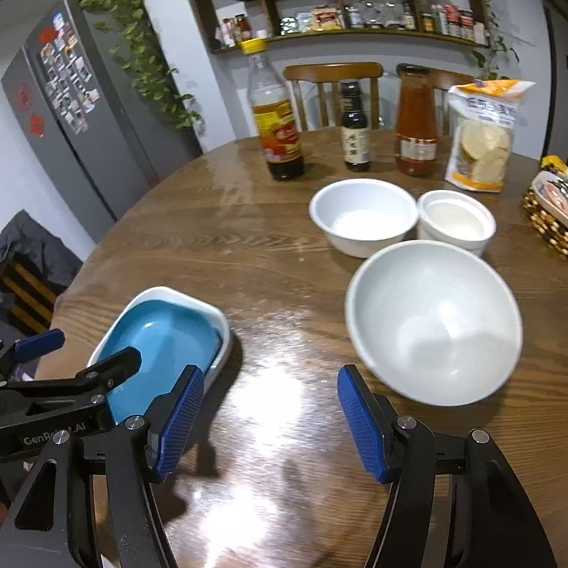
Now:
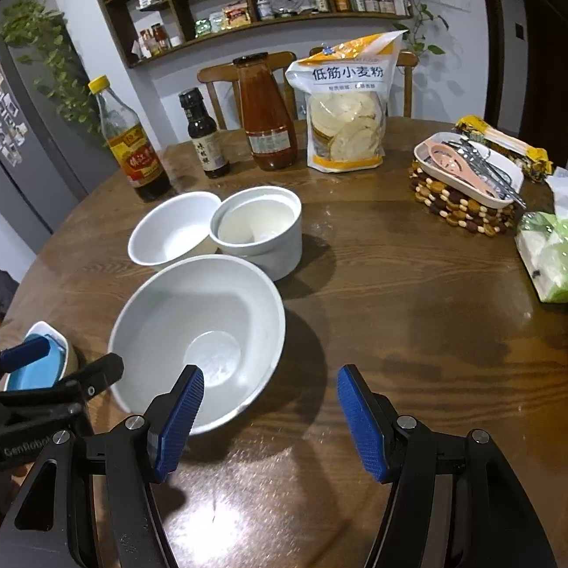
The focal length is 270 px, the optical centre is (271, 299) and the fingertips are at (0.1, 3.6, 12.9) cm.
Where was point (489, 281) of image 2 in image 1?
out of view
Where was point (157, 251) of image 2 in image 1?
[330, 227]
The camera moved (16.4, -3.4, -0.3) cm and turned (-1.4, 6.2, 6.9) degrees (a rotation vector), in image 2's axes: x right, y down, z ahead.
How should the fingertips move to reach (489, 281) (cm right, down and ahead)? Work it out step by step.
Same point in image 1: out of view, so can't triangulate
Depth by eye: about 20.8 cm
Right of the camera: about 22.1 cm
Down from the camera: about -1.8 cm
Offset = (right, down, depth) - fingertips = (22.1, -1.8, 20.8) - (0.1, 3.6, 12.9) = (22.0, -5.4, 7.9) cm
If I closed now, would that point be between the fingertips? no
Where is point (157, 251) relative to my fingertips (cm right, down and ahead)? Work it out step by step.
Same point in image 1: (330, 227)
Lens distortion: too large to triangulate
Depth by eye: about 30.8 cm
Right of the camera: about -14.0 cm
Down from the camera: about -5.9 cm
Offset = (right, down, depth) - fingertips = (-14.0, -5.9, 30.8) - (0.1, 3.6, 12.9) = (-14.1, -9.5, 17.9) cm
If I closed now, would that point be between the fingertips? no
